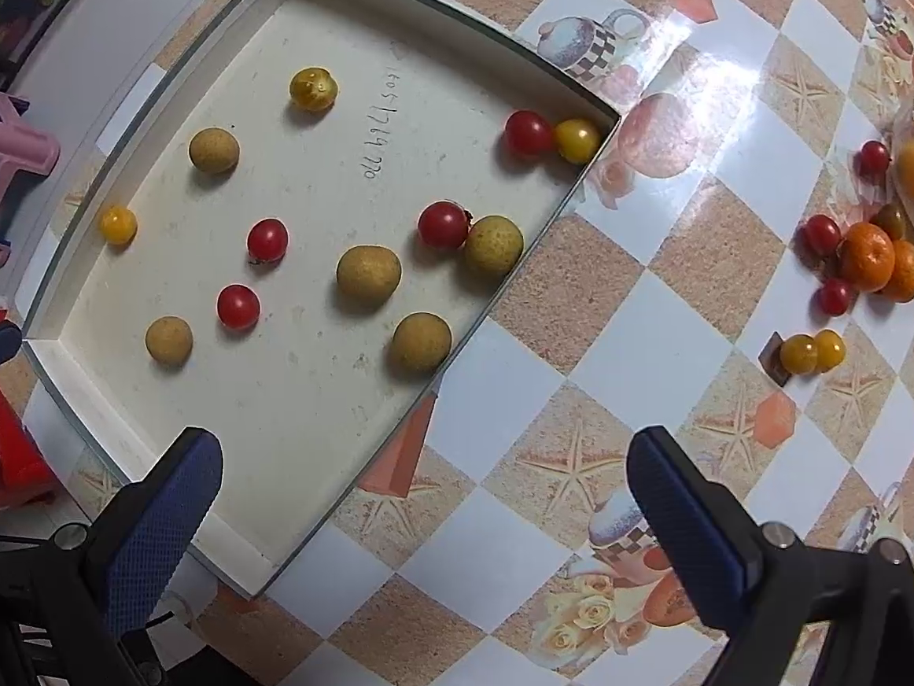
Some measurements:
- What would you say the width of the red cherry tomato located at 441,224 is?
- 0.022m
- How far into the scene is the yellow-green fruit located at 494,245, counting from the camera?
- 0.200m
- The red cherry tomato located at 441,224 is how far from the camera?
- 0.208m
- Would you mind estimating how wide the yellow-green fruit located at 494,245 is?
- 0.024m
